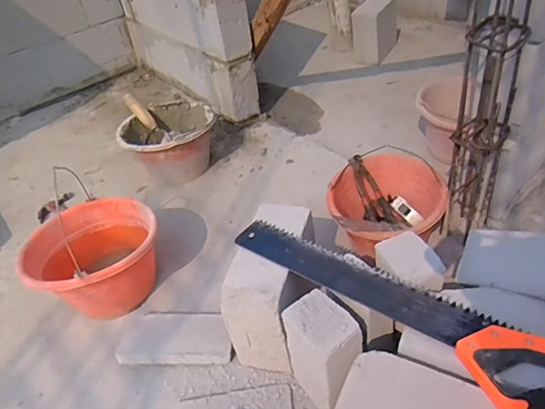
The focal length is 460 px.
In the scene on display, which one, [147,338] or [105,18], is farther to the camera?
[105,18]

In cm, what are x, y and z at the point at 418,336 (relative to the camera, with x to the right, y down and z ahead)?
(19.8, 17.7, 60.4)

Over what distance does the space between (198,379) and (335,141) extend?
0.79 meters

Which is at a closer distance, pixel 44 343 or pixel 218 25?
pixel 44 343

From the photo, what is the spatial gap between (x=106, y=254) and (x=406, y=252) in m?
0.66

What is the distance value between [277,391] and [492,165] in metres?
0.57

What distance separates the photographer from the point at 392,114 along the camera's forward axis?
4.577 feet

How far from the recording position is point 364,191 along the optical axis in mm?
966

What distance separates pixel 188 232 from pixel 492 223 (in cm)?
70.0

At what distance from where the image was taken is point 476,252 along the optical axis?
2.358ft

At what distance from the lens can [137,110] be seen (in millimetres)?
1292

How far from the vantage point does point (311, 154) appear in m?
1.30

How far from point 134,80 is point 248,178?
0.85 metres

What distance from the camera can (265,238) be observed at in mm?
788

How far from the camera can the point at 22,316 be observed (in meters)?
1.02

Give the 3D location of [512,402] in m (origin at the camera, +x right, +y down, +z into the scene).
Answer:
(0.275, 0.227, 0.504)

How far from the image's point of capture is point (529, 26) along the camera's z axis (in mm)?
711

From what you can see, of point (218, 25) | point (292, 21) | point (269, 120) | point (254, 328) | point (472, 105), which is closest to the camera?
point (254, 328)

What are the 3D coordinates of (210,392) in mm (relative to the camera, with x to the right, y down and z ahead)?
(-103, 323, 820)

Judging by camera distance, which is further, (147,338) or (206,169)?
(206,169)

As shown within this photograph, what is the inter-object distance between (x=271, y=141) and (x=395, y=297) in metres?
0.82

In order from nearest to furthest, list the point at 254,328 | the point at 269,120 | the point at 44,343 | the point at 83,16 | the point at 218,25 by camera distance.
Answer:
the point at 254,328 < the point at 44,343 < the point at 218,25 < the point at 269,120 < the point at 83,16

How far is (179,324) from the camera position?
0.88m
